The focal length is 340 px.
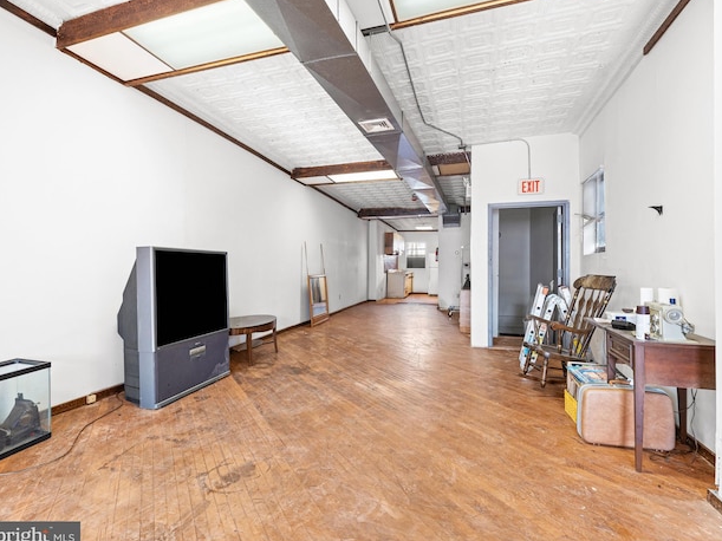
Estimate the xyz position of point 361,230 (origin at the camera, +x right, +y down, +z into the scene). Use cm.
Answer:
(1, -132, 1142)

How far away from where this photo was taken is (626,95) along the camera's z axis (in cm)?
317

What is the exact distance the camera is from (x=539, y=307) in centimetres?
433

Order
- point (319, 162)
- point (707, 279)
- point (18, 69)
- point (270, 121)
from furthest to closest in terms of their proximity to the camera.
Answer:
point (319, 162)
point (270, 121)
point (18, 69)
point (707, 279)

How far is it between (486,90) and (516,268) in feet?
12.5

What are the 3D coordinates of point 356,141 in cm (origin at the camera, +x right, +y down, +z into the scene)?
(-7, -192, 509)

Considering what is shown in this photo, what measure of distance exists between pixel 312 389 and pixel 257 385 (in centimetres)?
61

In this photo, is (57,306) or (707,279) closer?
(707,279)

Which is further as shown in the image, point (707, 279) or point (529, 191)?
point (529, 191)

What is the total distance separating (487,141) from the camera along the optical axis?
499cm

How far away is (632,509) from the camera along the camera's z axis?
1.72 metres

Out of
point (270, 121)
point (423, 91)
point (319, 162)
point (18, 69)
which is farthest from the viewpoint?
point (319, 162)

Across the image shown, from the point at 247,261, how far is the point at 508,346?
4235 millimetres

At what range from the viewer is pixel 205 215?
4462 millimetres

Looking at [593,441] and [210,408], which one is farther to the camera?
[210,408]

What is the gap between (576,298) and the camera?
12.4 feet

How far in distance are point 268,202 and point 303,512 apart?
16.3 feet

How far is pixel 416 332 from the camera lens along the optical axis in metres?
6.61

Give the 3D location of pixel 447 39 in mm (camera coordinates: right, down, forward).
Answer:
(707, -1887, 2780)

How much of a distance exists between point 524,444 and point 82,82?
465 centimetres

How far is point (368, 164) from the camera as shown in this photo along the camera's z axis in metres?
6.05

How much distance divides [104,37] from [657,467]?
4915 mm

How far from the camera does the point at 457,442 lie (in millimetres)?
2418
